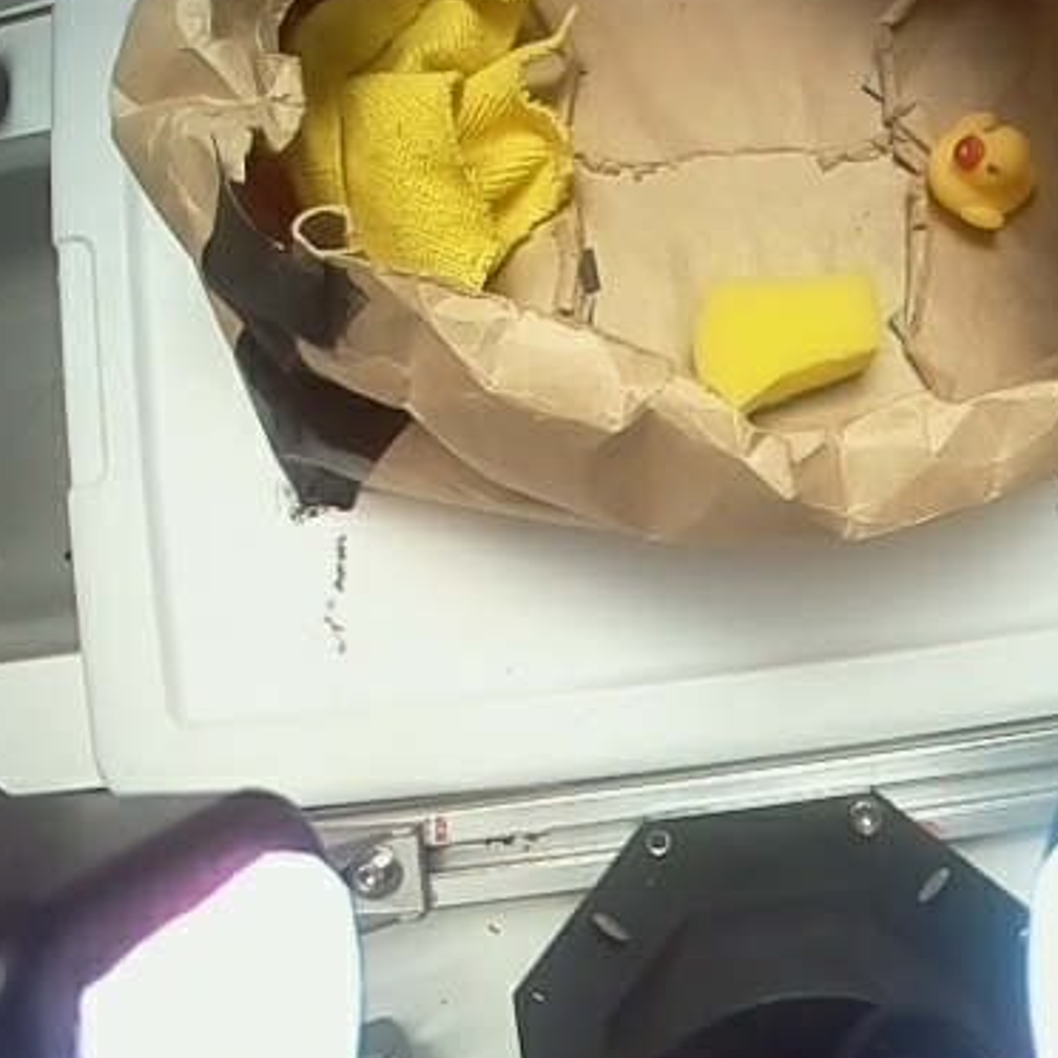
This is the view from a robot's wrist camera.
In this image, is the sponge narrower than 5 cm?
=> yes
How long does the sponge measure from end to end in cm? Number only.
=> 5
